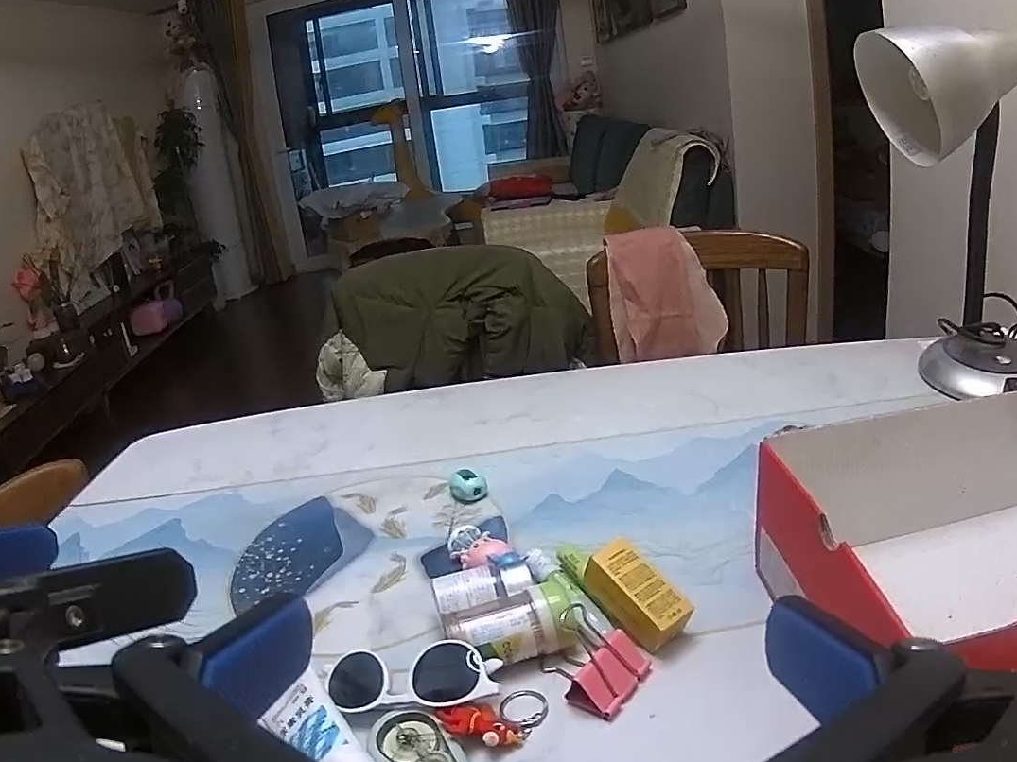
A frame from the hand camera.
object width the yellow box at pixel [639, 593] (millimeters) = 42
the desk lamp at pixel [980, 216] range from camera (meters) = 0.677
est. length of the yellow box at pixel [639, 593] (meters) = 0.075
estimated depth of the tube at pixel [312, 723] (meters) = 0.379
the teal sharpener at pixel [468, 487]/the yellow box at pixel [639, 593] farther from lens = teal sharpener
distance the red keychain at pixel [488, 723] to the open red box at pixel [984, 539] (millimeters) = 402
